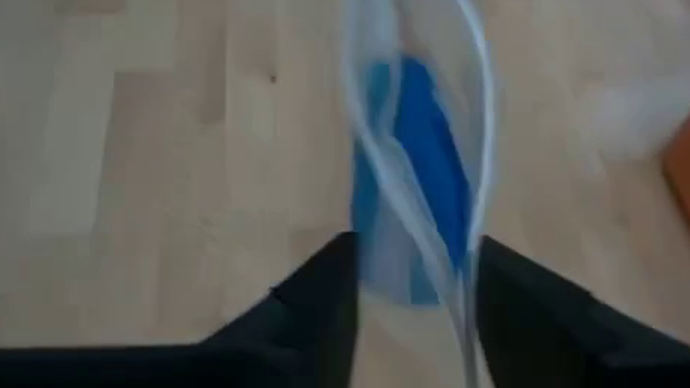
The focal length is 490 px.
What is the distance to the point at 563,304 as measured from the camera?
0.230 feet

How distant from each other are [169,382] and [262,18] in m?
0.43

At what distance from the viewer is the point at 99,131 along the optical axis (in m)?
0.36

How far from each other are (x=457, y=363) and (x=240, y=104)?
9.78 inches

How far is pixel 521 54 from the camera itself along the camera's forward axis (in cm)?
43.6

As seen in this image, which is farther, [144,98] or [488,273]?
[144,98]

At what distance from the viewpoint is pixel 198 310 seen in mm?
315

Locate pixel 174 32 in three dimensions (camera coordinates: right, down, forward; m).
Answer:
(-0.145, -0.138, 0.412)

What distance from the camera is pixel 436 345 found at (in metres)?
0.32

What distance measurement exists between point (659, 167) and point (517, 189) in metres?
0.13

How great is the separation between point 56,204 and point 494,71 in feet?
1.18

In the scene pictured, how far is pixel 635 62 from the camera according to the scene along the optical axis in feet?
1.46

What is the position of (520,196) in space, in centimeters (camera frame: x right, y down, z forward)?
(13.6, 0.2, 37.0)

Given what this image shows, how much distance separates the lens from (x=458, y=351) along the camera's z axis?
0.32 m

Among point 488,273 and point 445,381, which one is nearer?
point 488,273

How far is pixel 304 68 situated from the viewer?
0.41 meters

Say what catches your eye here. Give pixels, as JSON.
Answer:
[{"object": "blue roll", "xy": [419, 174]}, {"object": "bag", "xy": [395, 75]}]

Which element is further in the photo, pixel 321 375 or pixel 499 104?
pixel 499 104
